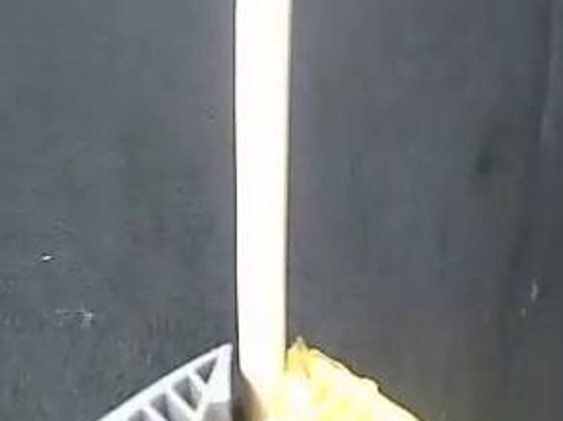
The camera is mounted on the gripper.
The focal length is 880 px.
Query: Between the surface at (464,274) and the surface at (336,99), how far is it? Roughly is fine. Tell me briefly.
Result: Around 2 inches.
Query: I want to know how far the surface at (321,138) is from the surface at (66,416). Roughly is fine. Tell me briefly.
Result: roughly 4 inches
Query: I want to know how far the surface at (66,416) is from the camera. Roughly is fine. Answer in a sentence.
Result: It's roughly 9 inches from the lens.
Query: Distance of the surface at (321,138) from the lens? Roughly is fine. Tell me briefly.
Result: 9 inches, roughly.
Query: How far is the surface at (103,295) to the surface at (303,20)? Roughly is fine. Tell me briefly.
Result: 4 inches or so.
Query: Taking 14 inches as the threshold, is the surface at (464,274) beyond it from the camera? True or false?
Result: False.
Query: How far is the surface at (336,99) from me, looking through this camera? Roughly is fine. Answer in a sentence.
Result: The depth is 9 inches.
